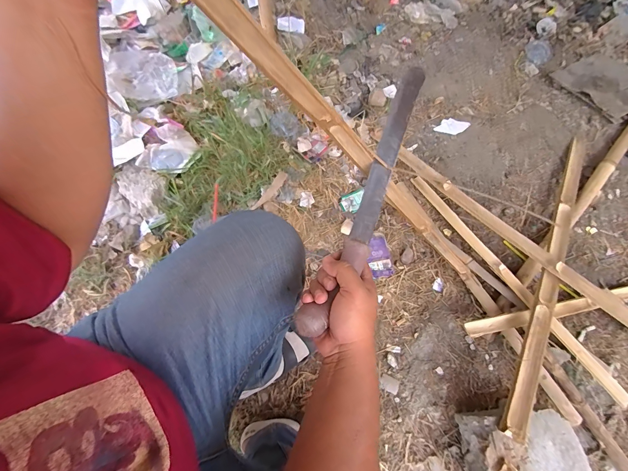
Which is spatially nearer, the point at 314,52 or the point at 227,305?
the point at 227,305

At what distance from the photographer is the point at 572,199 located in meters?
0.815

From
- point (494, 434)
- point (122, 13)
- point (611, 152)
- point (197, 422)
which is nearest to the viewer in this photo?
point (197, 422)

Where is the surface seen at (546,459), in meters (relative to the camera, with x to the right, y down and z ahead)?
(0.419, 0.404, 0.550)

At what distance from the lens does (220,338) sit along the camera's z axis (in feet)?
1.262

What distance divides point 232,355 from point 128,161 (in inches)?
32.15

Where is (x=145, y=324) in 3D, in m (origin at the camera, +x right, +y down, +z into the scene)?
(-0.213, 0.113, 0.385)

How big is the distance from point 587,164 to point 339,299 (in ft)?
3.259

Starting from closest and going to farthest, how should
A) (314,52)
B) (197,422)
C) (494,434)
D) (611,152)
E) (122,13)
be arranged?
(197,422) < (494,434) < (611,152) < (314,52) < (122,13)

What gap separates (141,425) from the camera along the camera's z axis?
280mm

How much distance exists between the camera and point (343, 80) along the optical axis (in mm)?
1064

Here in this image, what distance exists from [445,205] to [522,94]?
1.675 ft

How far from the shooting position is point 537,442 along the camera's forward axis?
1.845 ft

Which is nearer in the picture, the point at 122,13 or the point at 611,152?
the point at 611,152

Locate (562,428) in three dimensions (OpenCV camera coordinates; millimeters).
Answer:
(464, 362, 570)

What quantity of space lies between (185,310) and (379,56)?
1116 mm

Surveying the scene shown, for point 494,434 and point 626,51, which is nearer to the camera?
point 494,434

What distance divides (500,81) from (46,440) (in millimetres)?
1323

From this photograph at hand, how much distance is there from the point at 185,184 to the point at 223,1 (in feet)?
2.434

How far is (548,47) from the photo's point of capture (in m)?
1.082

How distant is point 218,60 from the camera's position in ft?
3.521

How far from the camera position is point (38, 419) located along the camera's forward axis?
0.646 feet

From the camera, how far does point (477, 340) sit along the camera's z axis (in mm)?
737
